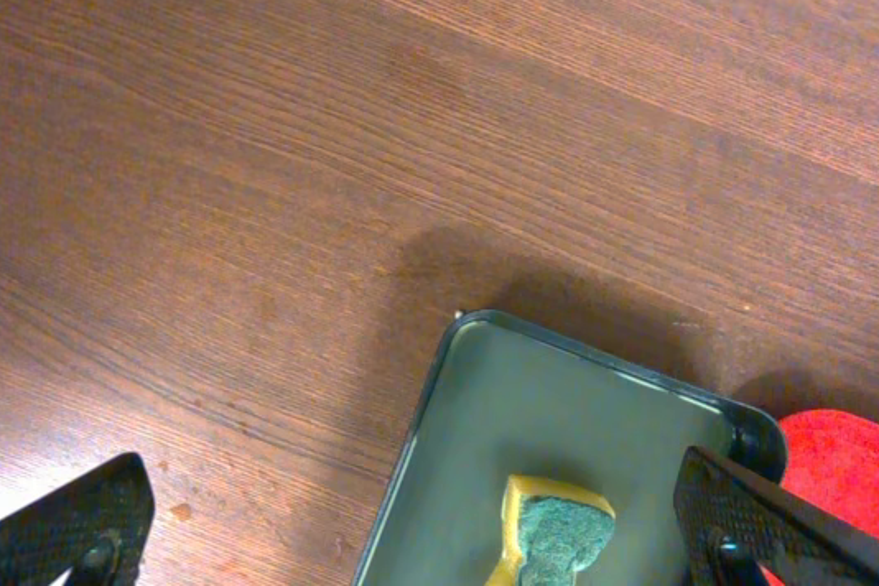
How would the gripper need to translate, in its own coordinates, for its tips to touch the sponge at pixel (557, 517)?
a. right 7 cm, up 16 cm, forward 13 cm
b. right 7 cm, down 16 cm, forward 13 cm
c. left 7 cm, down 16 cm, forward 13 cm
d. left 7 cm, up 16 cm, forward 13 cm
b.
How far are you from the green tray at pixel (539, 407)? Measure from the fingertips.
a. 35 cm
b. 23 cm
b.
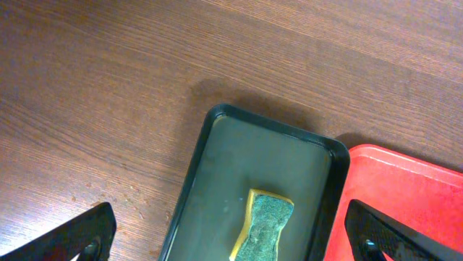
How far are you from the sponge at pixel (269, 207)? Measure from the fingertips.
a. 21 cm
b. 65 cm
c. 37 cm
a.
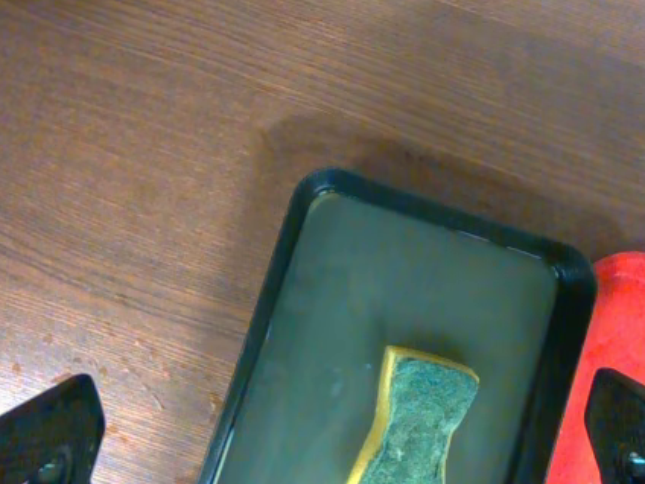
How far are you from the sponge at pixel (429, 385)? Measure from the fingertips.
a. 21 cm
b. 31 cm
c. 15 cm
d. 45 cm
a.
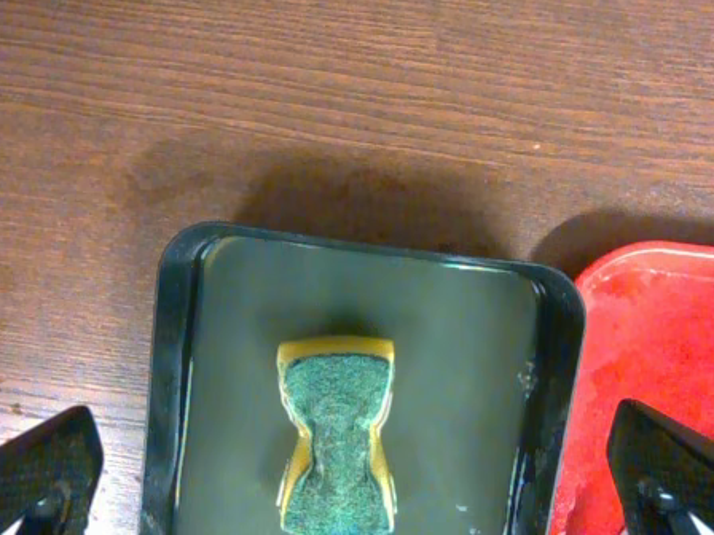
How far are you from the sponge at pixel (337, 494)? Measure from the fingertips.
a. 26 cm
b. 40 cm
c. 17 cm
c.
